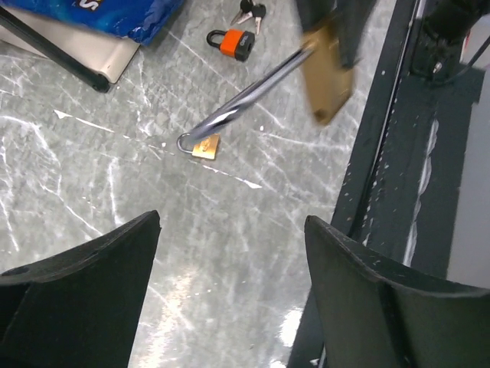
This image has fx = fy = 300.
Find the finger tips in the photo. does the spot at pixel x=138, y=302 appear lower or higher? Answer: lower
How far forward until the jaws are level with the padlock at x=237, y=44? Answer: 374 millimeters
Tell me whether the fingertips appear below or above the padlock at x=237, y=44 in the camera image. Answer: below
